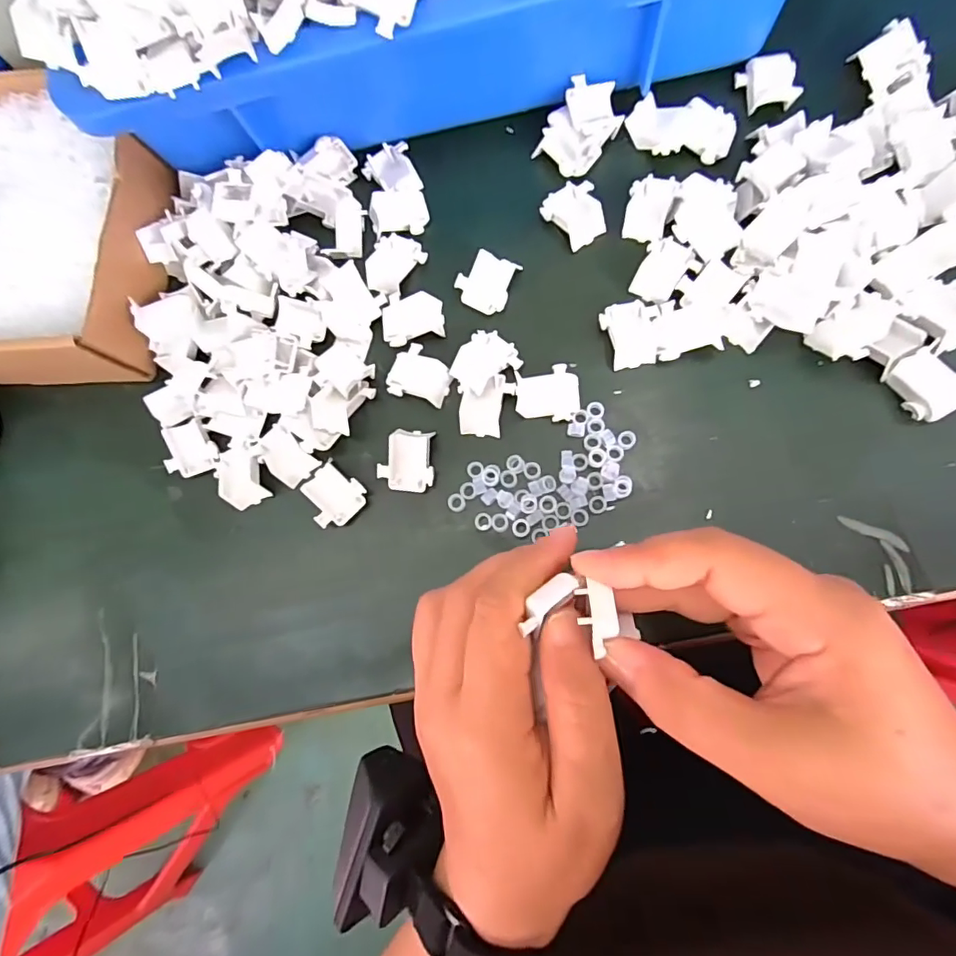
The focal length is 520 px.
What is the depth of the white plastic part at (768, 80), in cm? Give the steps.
Edge pixels: (734, 87), (795, 77)
Physical span ≈ 3.3 cm
Span in the image = √((795 − 734)² + (87 − 77)²) = 62 px
Distance from the camera = focal length × physical span ÷ span in the image = 520 × 3.3 ÷ 62 = 27.7 cm
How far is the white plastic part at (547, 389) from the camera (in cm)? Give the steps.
Edge pixels: (514, 393), (579, 393)
Physical span ≈ 3.4 cm
Span in the image = 579 − 514 = 65 px
Distance from the camera = focal length × physical span ÷ span in the image = 520 × 3.4 ÷ 65 = 27.2 cm
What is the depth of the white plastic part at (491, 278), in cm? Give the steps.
Edge pixels: (495, 256), (471, 308)
Physical span ≈ 3.1 cm
Span in the image = √((495 − 471)² + (308 − 256)²) = 57 px
Distance from the camera = focal length × physical span ÷ span in the image = 520 × 3.1 ÷ 57 = 28.3 cm
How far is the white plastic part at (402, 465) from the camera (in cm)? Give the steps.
Edge pixels: (406, 431), (407, 492)
Physical span ≈ 3.2 cm
Span in the image = √((407 − 406)² + (492 − 431)²) = 61 px
Distance from the camera = focal length × physical span ÷ span in the image = 520 × 3.2 ÷ 61 = 27.3 cm
